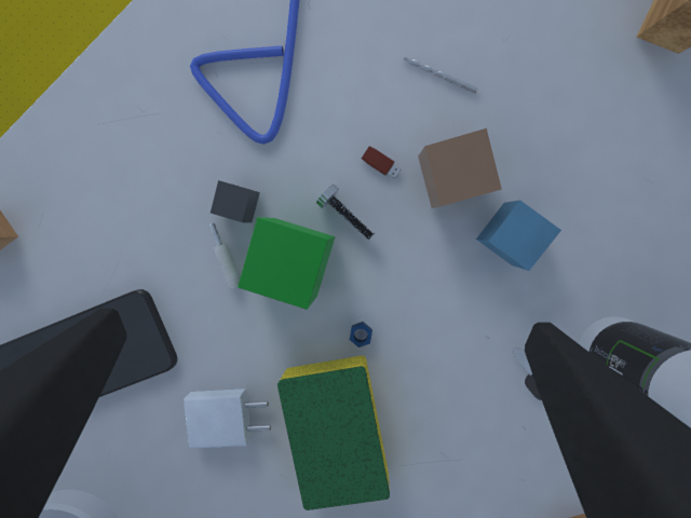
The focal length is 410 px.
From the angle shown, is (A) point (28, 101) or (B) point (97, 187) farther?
(A) point (28, 101)

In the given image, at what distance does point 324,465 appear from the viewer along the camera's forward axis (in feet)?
0.960

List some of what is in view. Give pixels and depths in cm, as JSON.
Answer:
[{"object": "cube", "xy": [459, 168], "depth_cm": 25.8}, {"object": "nut", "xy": [355, 339], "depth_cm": 30.8}, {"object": "sponge", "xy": [334, 433], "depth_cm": 29.0}, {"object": "plug", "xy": [380, 162], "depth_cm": 29.5}, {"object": "bolt", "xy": [342, 209], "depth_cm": 29.4}, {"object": "block", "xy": [285, 261], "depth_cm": 26.3}]

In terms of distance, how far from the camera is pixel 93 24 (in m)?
1.194

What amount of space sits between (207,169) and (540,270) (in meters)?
0.261

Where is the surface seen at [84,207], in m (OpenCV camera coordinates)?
(-0.205, -0.040, 0.319)

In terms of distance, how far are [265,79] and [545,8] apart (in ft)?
0.671

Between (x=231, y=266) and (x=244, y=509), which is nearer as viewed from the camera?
(x=231, y=266)

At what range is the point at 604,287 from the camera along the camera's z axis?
0.297 m

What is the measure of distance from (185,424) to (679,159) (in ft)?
1.384

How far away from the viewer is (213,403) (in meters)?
0.311

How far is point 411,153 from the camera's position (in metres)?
0.298

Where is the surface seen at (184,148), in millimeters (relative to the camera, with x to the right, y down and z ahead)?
(-123, -84, 309)

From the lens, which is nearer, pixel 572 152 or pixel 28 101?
pixel 572 152

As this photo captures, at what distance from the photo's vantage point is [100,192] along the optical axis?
0.317 meters

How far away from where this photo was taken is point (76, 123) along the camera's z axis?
313 mm

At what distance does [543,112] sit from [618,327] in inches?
6.23

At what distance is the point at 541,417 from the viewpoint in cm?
30.9
